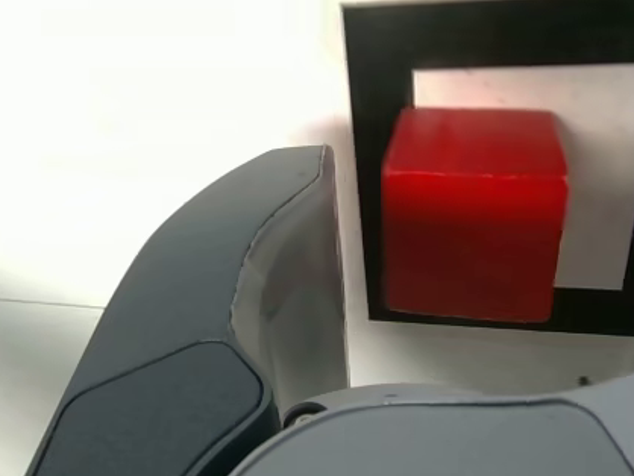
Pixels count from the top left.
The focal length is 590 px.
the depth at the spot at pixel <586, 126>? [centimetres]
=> 15.5 centimetres
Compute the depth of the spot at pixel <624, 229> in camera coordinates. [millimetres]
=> 169 millimetres
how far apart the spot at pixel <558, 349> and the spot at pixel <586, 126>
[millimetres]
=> 80 millimetres
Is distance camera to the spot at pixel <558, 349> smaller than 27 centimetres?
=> yes
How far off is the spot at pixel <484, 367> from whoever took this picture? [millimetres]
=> 210 millimetres
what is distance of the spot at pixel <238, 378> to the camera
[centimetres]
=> 7.1 centimetres
